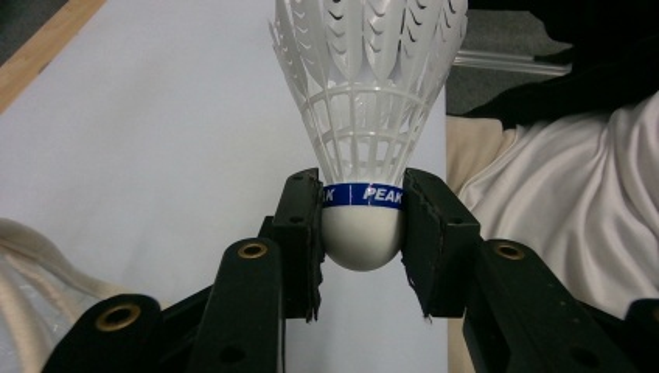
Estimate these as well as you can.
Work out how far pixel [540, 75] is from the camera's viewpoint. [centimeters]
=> 128.1 cm
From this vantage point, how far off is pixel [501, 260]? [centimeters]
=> 6.7 cm
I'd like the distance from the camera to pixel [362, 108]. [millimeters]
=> 86 mm
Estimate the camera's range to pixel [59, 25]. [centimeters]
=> 51.7 cm
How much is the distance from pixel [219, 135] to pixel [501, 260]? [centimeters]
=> 32.9 cm
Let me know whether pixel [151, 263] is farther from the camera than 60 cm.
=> No
